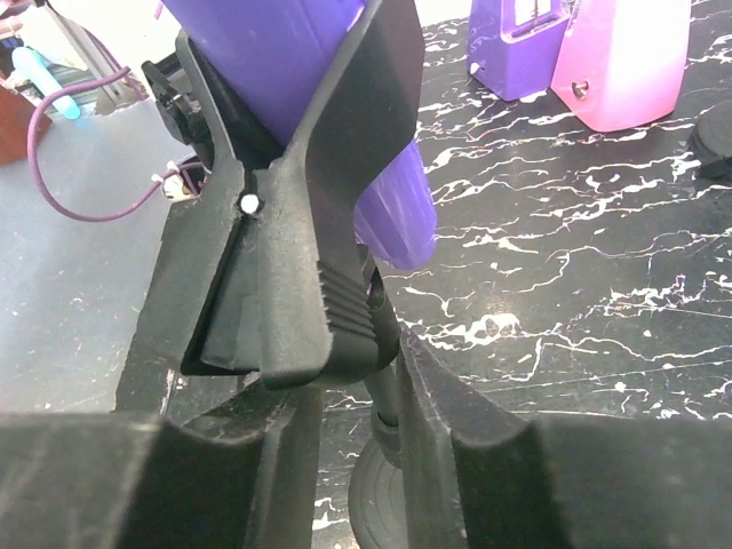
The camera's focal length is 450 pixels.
The distance from the camera to point <307, 342> is 3 inches.
When point <110, 339> and point <248, 397> are compared by distance to the camera, the closer is point <248, 397>.
When point <28, 333> and point <475, 289> are compared by distance to the camera, the closer is point <475, 289>.
Along the camera's viewing axis, point <687, 105> is 18 inches out.
